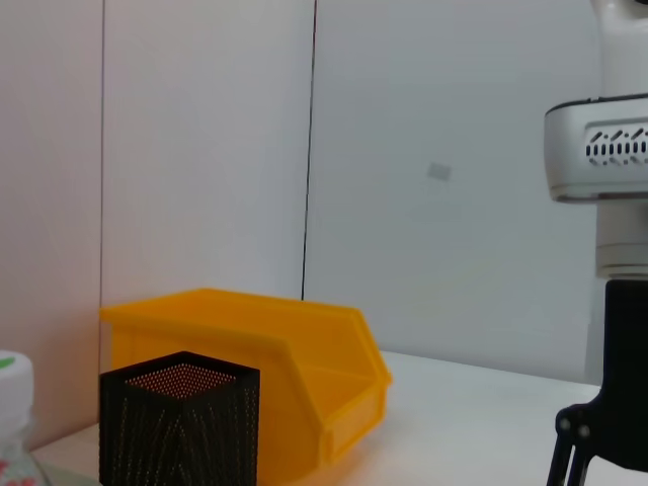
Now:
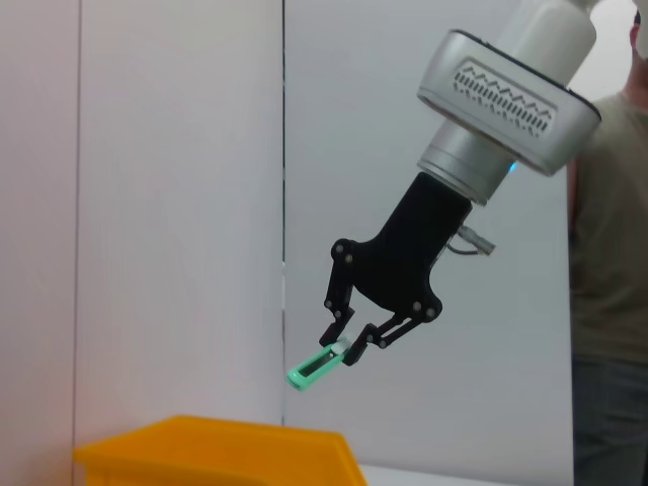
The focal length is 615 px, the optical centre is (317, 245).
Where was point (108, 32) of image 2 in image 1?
out of view
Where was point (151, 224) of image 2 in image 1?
[173, 98]
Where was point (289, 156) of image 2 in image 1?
[315, 38]
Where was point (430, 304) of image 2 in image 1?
moved
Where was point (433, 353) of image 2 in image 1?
[453, 245]
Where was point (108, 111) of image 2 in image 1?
out of view
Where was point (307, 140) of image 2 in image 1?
[335, 20]
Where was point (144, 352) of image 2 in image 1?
[167, 227]
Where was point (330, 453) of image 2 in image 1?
[347, 325]
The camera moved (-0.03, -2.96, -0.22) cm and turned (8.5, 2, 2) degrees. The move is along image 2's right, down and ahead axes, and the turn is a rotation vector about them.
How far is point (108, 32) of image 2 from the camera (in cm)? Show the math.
In image 1: out of view, so can't triangulate
Depth by eye ≈ 61.6 cm
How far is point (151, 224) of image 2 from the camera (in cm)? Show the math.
In image 1: (173, 98)
Lens distortion: small
With the camera's turn undone = (173, 98) rotated by (-8.5, -2, -2) degrees = (150, 196)
Parallax in y = 196 - 224 = -28 px
Pixels from centre = 196 - 245 = -49 px
Depth = (focal length * move down - pixels from centre * move ahead) / parallax = (615 * (-2.96) - (-49) * (-0.22)) / (-28) = (-1820.4 - 10.78) / (-28) = -1831.18 / (-28) = 65.4 cm
